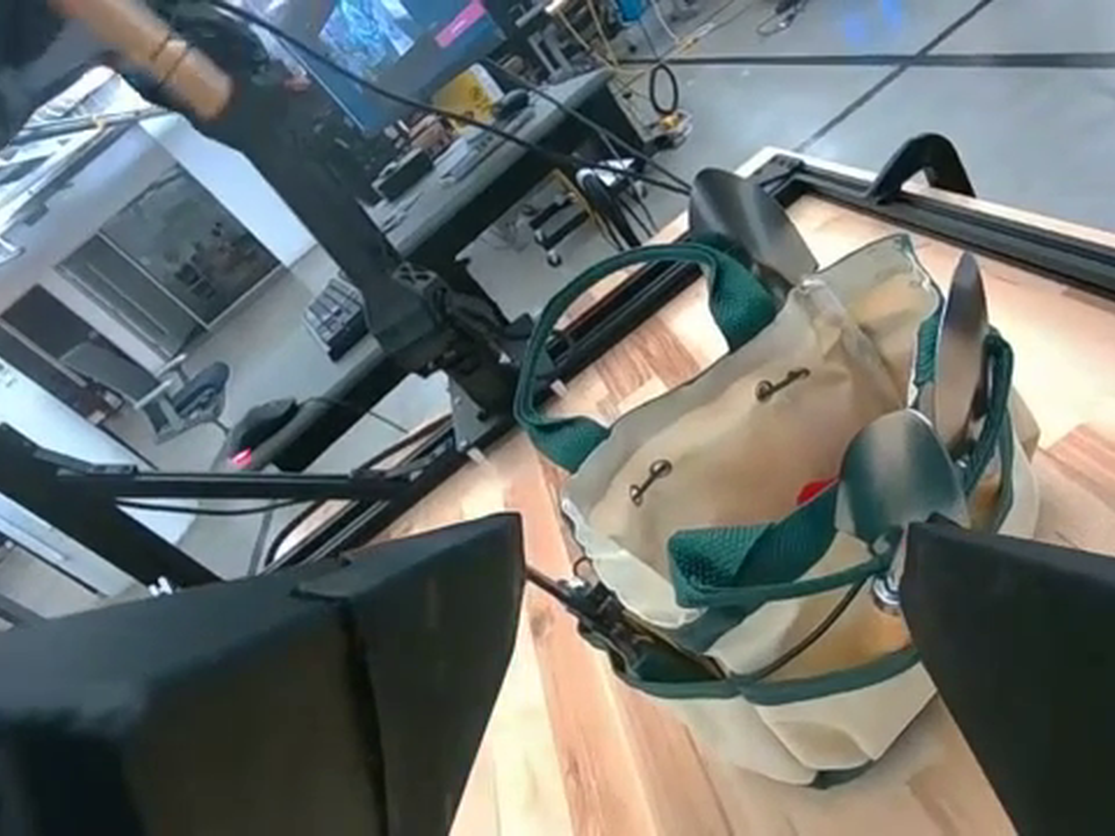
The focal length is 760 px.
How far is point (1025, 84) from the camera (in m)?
2.38
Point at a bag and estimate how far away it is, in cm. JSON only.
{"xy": [700, 491], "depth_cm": 36.4}
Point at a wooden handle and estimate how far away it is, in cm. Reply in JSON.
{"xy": [147, 49], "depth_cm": 52.3}
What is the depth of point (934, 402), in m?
0.23
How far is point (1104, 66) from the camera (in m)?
2.19
